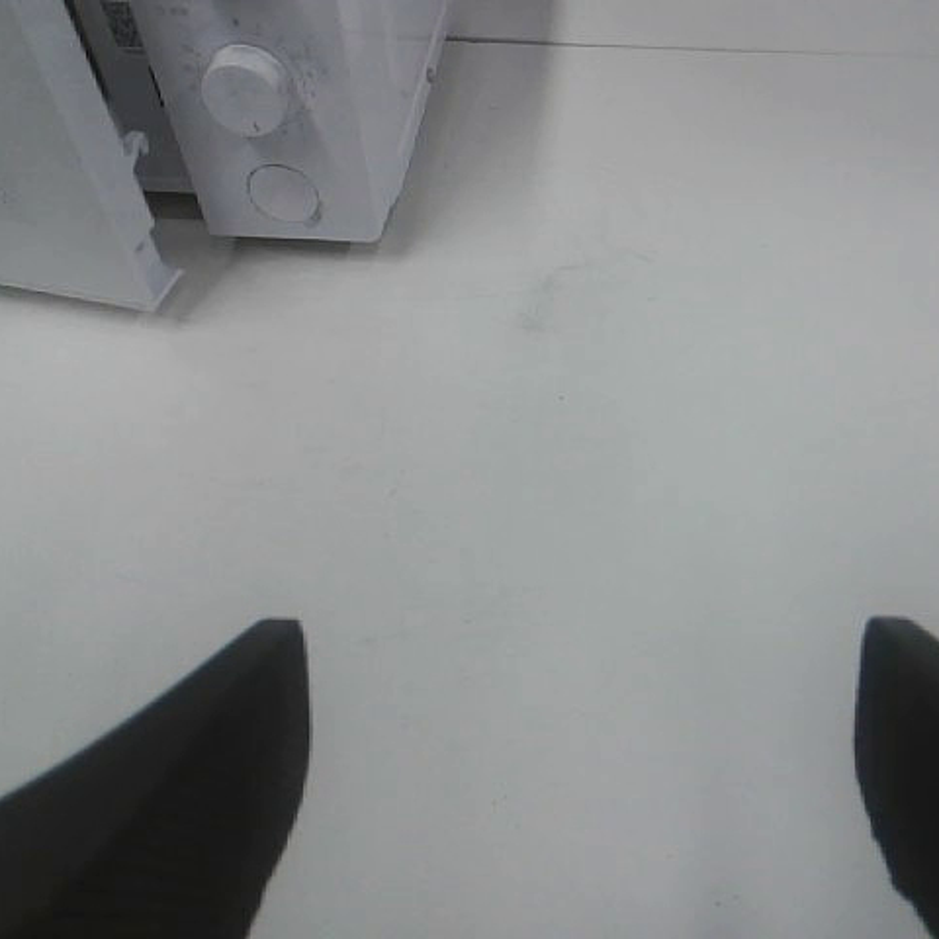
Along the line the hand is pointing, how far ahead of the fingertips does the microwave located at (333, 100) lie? 384 mm
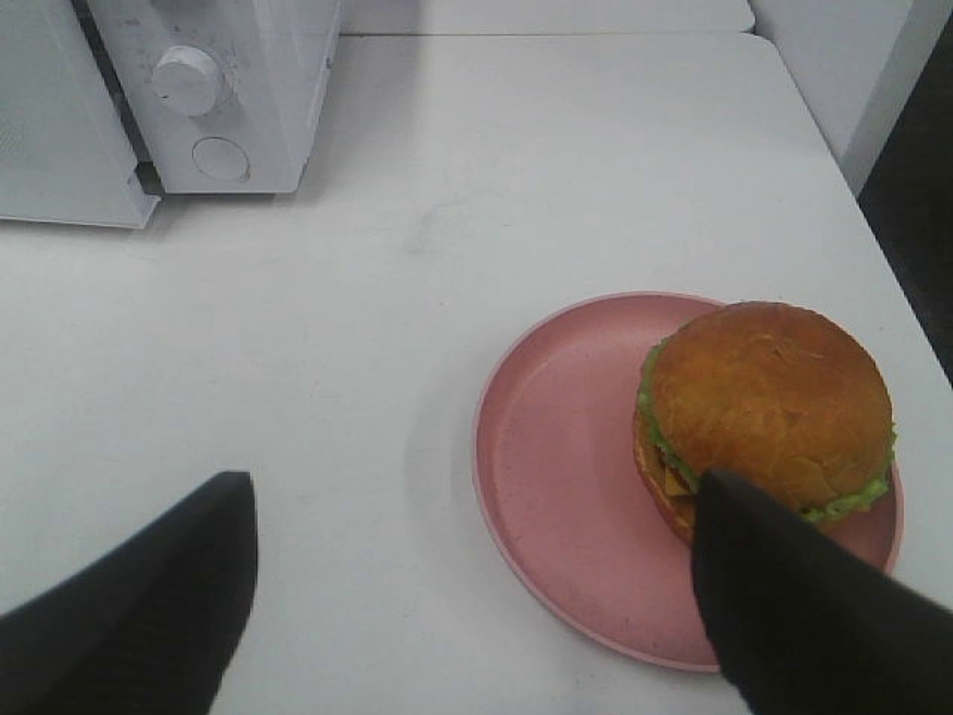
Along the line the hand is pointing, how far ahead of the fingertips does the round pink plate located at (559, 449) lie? 240 mm
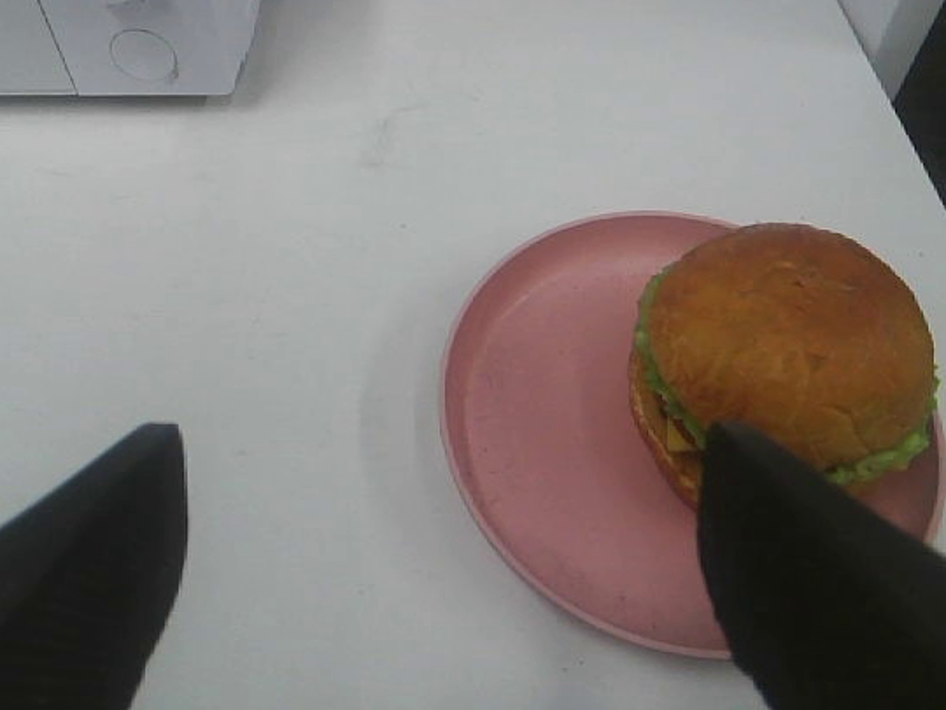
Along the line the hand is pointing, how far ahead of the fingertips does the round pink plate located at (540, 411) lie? 233 mm
